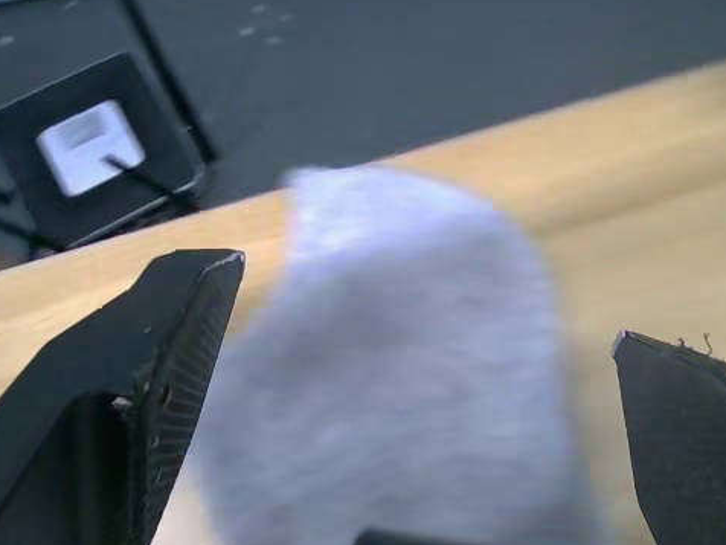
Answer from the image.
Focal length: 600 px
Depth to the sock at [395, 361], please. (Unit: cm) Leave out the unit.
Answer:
14.7
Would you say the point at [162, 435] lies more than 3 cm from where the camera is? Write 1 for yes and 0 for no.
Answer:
1
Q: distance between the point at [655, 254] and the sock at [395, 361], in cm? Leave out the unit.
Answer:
7.2
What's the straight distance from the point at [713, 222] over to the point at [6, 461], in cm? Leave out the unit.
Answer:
15.9
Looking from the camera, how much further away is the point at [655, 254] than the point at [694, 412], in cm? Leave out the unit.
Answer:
7.0
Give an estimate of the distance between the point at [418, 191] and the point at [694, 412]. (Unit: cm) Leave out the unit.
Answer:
10.0
